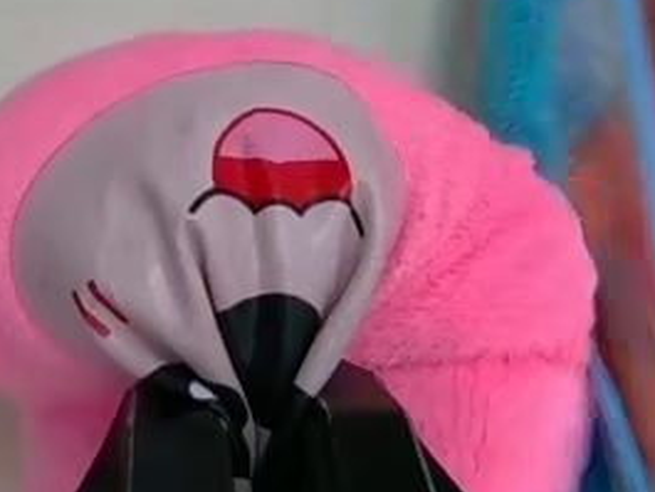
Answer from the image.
Comparing how far the spot at 97,221 and the spot at 423,124 are from the camera, the nearer is the spot at 97,221.
Comparing how far the spot at 228,55 and the spot at 169,305 are from the camera, the nearer is the spot at 169,305.
As far as I can tell, the spot at 25,305 is 3.9 inches from the camera.
Going straight from the spot at 522,352 to the spot at 169,305 covers 1.5 inches.
The picture puts the spot at 475,448 at a depth of 3.8 inches.
In this image, the depth of the spot at 522,352 is roughly 4.1 inches.
